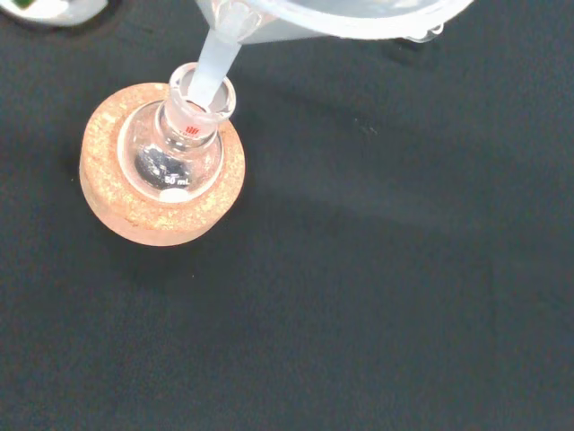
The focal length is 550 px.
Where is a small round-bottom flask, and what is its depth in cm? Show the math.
Position in the image: (170, 148)
Edge pixels: (151, 103), (219, 172)
Size in the image = sqrt((219 - 151)^2 + (172 - 103)^2) = 97 px
True size ≈ 4.5 cm
Depth = focal length * true size / size in the image = 550 * 4.5 / 97 = 25.5 cm
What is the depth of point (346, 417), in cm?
29.8
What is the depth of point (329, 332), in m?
0.309
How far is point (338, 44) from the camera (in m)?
0.370
